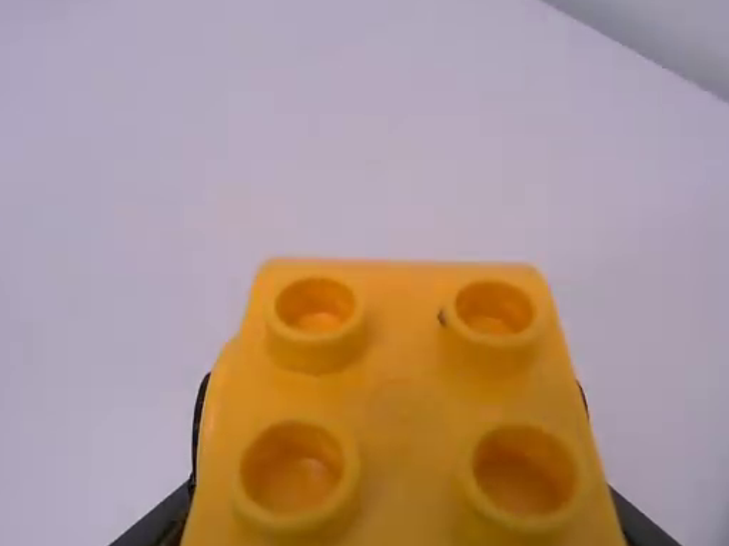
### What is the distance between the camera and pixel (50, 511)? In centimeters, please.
18.8 cm

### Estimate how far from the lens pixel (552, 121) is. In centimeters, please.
29.7 cm

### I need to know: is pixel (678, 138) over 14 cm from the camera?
Yes

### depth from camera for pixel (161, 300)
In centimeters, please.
23.0 cm

